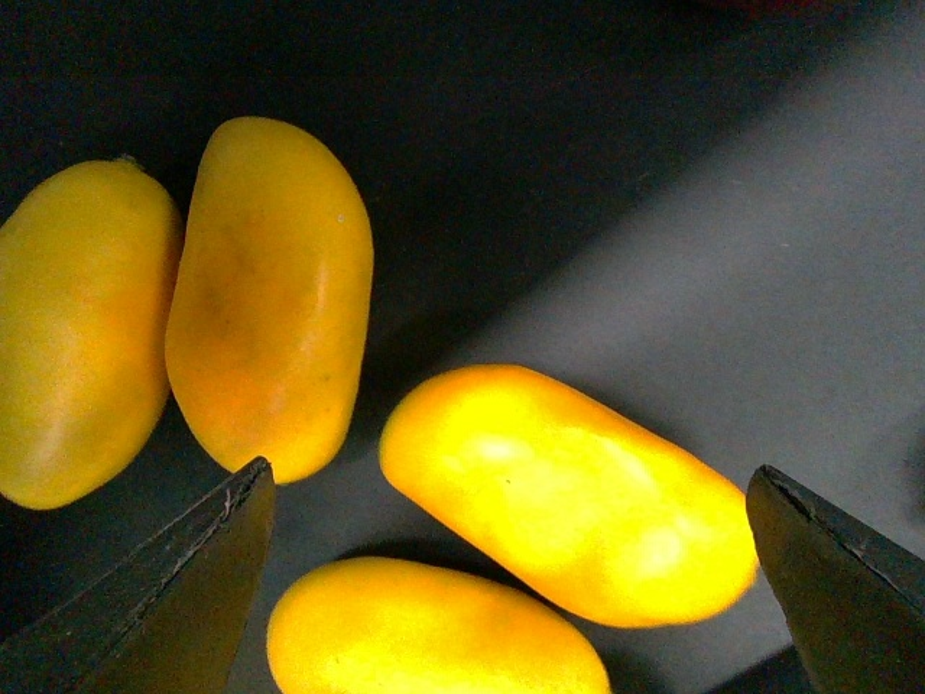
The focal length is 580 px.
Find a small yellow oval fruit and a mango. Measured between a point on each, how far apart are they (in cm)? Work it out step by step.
Small yellow oval fruit: pixel (367, 625), depth ~ 17.3 cm
Mango: pixel (275, 282), depth ~ 16.6 cm
Gap across the image ~ 10.6 cm
Depth gap = 17.3 - 16.6 = 0.7 cm
Total distance = sqrt(gap across the image**2 + depth gap**2) = sqrt(10.6**2 + 0.7**2) = 10.6 cm
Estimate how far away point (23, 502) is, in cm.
18.1
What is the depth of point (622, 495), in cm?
15.9
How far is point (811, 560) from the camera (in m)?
0.08
